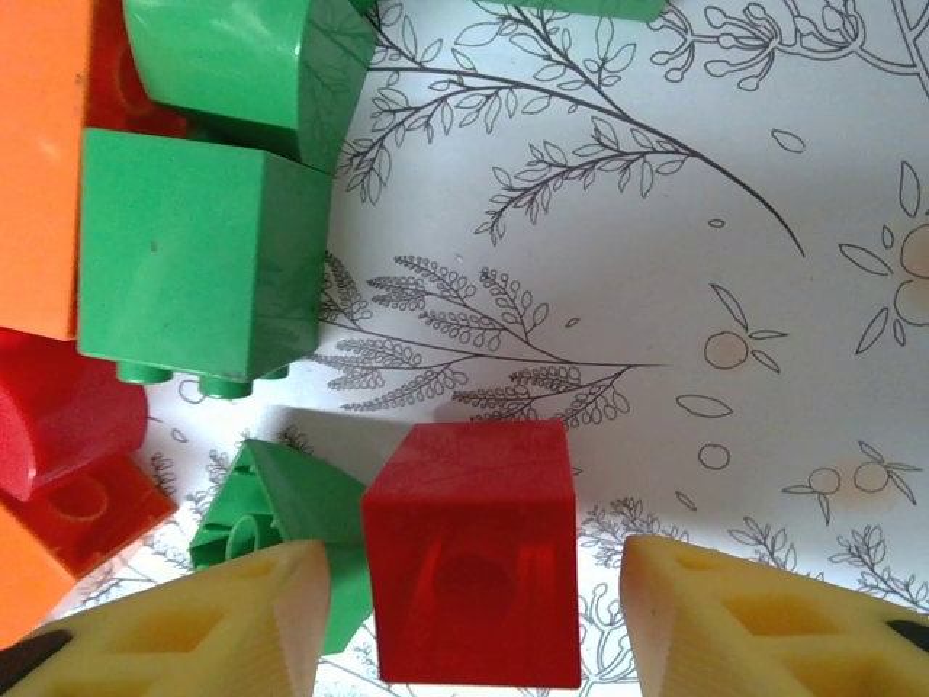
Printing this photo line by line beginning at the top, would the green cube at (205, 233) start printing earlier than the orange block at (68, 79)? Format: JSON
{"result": "no"}
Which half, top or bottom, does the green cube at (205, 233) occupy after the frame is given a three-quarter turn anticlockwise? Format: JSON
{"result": "top"}
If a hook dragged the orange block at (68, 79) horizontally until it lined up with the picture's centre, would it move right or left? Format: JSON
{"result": "right"}
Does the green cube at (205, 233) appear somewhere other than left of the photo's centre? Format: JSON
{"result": "no"}
